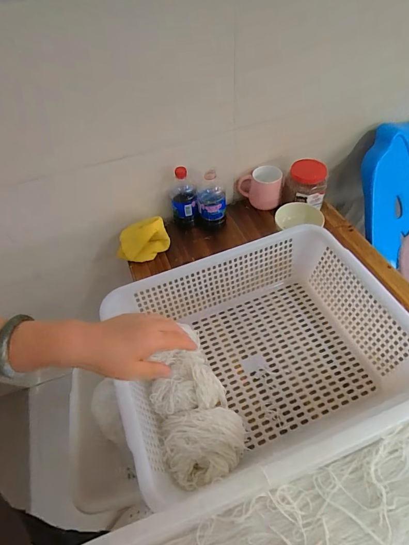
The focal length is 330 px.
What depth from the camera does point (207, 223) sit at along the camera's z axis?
2.976 ft

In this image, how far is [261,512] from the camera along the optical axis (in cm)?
41.3

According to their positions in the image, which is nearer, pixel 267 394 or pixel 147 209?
pixel 267 394

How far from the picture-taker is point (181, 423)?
51.5cm

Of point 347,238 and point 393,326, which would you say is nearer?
point 393,326

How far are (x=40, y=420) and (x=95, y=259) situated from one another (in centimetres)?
76.4

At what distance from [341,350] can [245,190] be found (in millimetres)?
507

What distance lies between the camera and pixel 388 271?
76.5cm

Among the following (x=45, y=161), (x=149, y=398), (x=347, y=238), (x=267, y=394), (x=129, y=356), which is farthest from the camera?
(x=347, y=238)

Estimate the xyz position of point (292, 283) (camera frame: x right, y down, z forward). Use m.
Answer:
(0.203, 0.025, 0.762)

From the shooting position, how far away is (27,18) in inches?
22.67

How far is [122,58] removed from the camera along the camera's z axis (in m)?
0.709

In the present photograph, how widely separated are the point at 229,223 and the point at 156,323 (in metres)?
0.556

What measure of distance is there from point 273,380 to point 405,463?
0.246 meters

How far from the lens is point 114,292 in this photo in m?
0.616

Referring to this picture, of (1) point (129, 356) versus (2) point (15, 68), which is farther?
(2) point (15, 68)

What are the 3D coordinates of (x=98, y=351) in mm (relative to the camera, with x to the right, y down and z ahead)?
(-124, 92, 383)

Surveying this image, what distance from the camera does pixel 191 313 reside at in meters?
0.714

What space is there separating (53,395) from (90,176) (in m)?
0.980

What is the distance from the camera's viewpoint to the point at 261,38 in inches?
26.55

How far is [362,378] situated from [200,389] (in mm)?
314

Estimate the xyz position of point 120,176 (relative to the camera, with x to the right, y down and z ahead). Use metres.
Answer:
(-0.203, -0.231, 0.792)

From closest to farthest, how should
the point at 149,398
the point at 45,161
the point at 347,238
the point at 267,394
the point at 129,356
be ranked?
the point at 129,356, the point at 149,398, the point at 267,394, the point at 45,161, the point at 347,238
